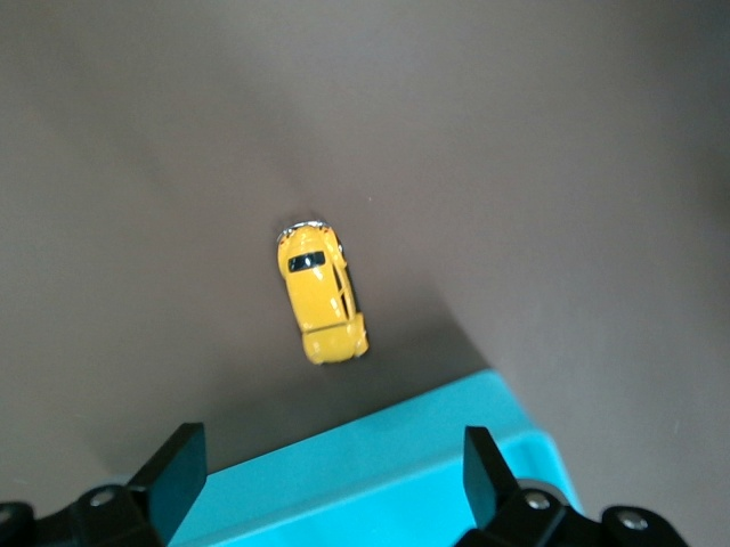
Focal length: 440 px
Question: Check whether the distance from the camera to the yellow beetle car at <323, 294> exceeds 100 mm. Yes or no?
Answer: yes

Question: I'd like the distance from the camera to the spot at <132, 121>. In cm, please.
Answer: 31.0 cm

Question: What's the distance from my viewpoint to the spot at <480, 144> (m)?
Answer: 0.309 m

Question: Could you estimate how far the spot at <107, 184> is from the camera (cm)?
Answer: 32.2 cm

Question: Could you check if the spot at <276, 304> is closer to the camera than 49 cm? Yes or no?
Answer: yes

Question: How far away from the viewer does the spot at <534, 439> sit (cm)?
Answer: 25.5 cm

